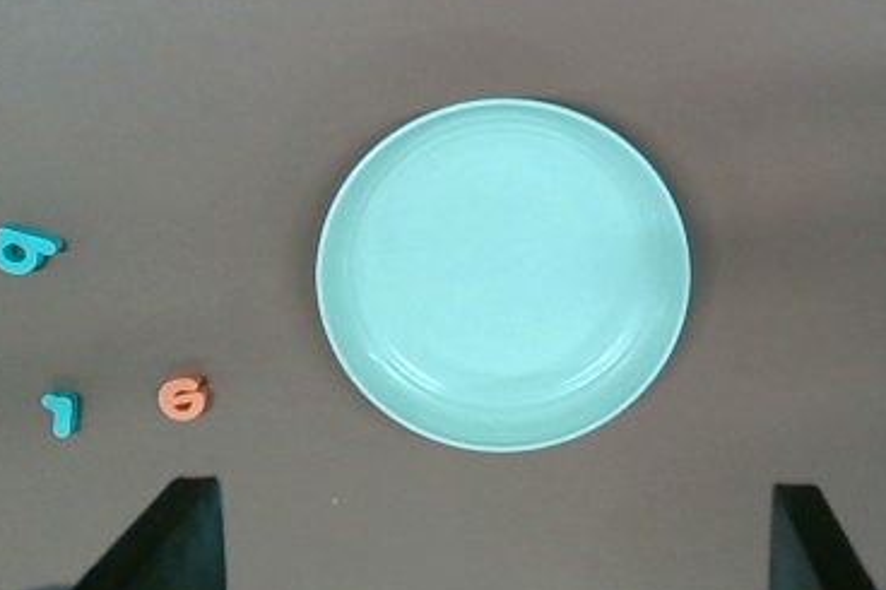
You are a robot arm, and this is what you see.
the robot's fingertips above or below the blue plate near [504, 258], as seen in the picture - below
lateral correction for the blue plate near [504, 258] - left
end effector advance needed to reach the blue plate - 0.35 meters
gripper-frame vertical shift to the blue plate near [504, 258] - 0.03 meters down
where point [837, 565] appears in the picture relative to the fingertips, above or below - below
